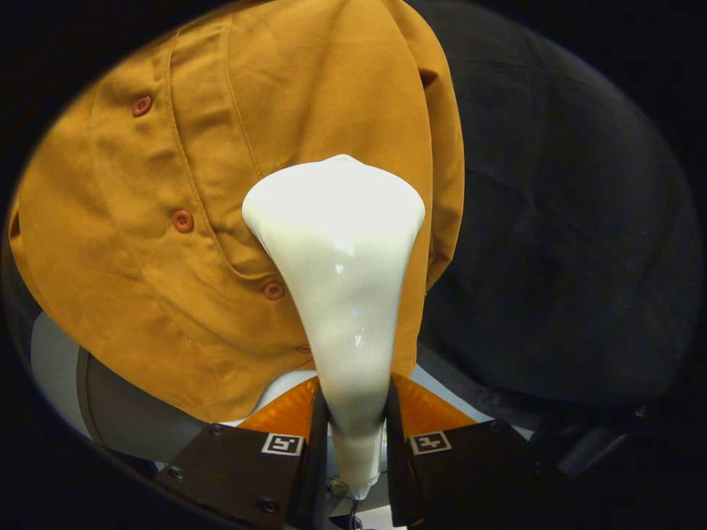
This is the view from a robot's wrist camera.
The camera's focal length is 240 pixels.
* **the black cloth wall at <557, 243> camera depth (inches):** 15
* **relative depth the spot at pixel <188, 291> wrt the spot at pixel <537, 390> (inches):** -12
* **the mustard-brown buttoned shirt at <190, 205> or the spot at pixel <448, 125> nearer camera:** mustard-brown buttoned shirt at <190, 205>
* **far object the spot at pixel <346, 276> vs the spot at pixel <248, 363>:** spot at pixel <248, 363>
